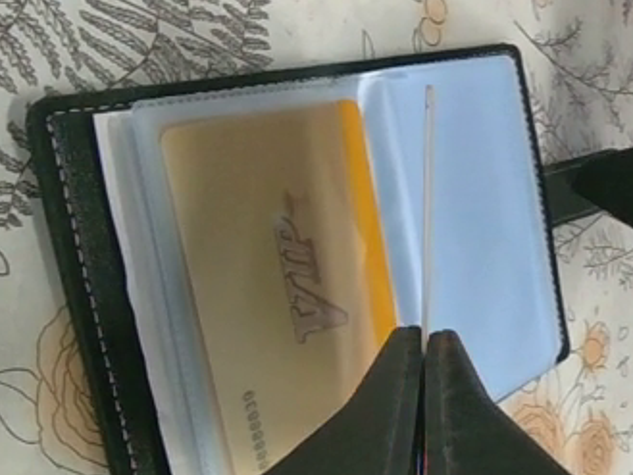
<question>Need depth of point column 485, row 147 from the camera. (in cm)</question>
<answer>23.0</answer>
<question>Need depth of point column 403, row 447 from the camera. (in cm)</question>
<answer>9.2</answer>
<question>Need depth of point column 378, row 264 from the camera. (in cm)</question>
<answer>20.0</answer>
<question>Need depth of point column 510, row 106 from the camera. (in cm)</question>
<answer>23.9</answer>
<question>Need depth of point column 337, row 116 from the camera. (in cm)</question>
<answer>19.2</answer>
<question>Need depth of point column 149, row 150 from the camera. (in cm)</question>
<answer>16.2</answer>
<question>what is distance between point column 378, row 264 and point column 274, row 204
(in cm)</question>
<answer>3.4</answer>
